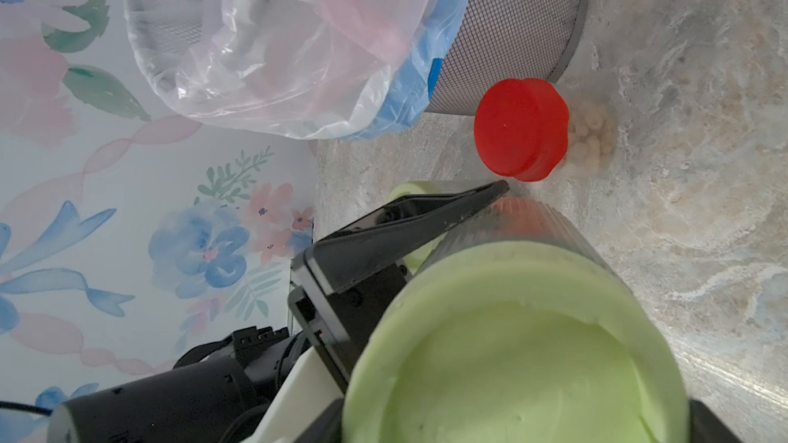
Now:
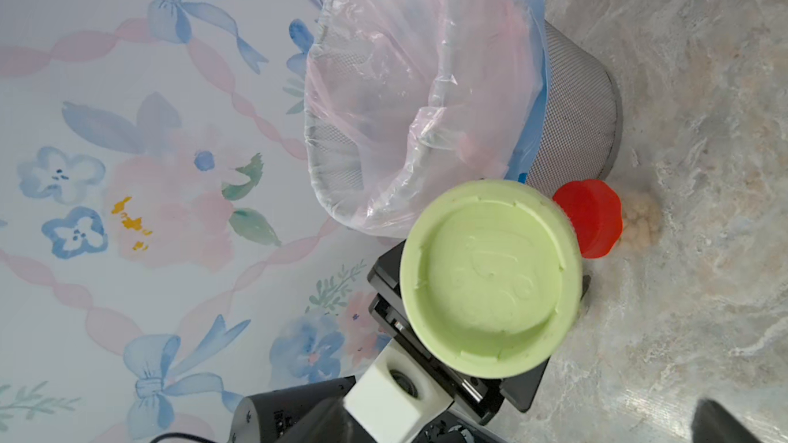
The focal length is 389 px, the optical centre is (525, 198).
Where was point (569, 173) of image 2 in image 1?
[509, 68]
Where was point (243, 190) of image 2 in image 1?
[81, 40]
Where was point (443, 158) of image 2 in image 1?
[294, 16]
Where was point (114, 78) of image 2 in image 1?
out of view
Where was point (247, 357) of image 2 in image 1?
[116, 251]
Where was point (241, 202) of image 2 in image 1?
[78, 56]
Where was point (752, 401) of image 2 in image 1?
[682, 347]
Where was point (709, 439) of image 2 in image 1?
on the gripper
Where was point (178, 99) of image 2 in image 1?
out of view
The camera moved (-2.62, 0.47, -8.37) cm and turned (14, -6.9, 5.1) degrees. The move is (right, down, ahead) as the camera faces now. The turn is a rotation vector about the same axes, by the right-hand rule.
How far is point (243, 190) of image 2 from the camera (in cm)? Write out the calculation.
Same point in image 1: (81, 40)
Lens distortion: small, but non-square pixels can throw off triangulation
Estimated depth ~ 66.9 cm
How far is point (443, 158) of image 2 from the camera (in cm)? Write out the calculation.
Same point in image 1: (294, 16)
Lens distortion: small, but non-square pixels can throw off triangulation
Estimated depth ~ 28.1 cm
